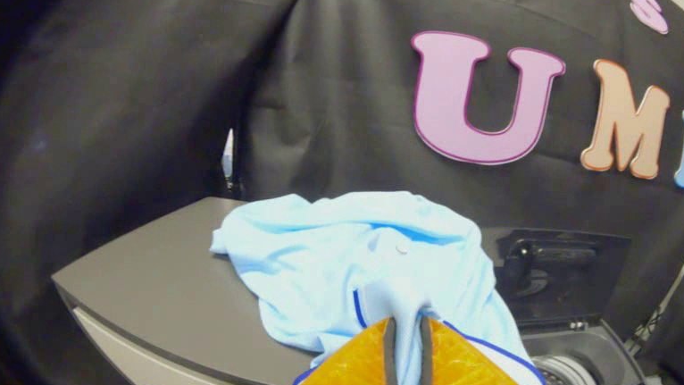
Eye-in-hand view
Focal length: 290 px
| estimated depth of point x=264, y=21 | 0.43 m. |
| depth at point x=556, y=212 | 0.50 m. |
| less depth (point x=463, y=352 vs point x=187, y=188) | Point x=463, y=352. |
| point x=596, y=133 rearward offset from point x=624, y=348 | 0.17 m. |
